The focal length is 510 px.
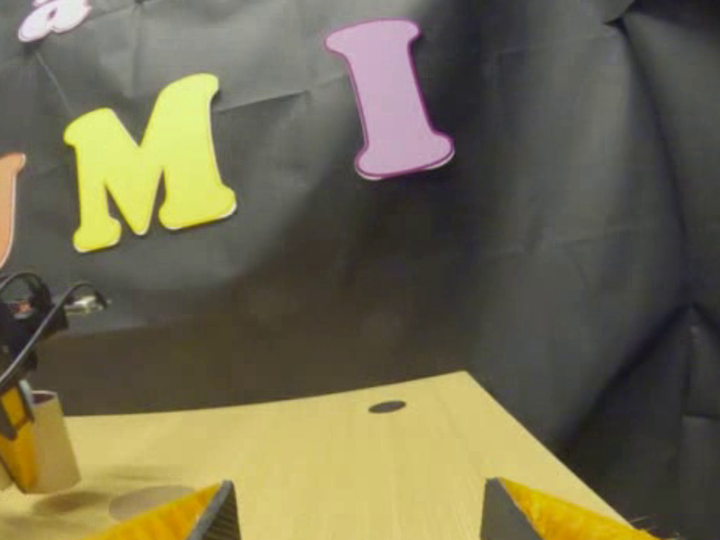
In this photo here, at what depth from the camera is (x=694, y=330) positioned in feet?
2.106

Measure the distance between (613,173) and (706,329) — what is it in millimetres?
308

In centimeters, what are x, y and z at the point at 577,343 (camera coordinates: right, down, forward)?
(33.6, 12.9, 71.3)

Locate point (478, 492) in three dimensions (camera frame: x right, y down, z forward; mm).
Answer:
(101, 216, 381)

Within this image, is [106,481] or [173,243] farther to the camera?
[173,243]

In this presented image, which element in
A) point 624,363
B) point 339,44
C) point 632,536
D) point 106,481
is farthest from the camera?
point 339,44

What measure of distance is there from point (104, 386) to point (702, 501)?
109.9 cm

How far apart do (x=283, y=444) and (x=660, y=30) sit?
2.764ft

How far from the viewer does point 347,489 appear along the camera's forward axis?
43.3 cm

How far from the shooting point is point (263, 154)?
2.738 feet

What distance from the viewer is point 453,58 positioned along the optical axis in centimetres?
75.9

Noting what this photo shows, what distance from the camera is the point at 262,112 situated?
843mm

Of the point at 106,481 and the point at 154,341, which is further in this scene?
the point at 154,341

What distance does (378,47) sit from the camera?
774 millimetres

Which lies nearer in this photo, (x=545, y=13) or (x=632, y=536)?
(x=632, y=536)

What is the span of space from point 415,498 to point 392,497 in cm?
2.2

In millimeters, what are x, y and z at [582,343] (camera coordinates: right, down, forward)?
(343, 129, 710)

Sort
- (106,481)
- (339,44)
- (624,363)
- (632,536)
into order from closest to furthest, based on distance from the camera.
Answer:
(632,536)
(106,481)
(624,363)
(339,44)

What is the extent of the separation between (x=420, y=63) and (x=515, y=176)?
0.268 meters

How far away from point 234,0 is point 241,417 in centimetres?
92.8

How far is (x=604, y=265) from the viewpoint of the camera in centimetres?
69.6

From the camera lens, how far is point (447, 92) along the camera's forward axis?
761 mm

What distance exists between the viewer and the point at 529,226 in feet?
2.440
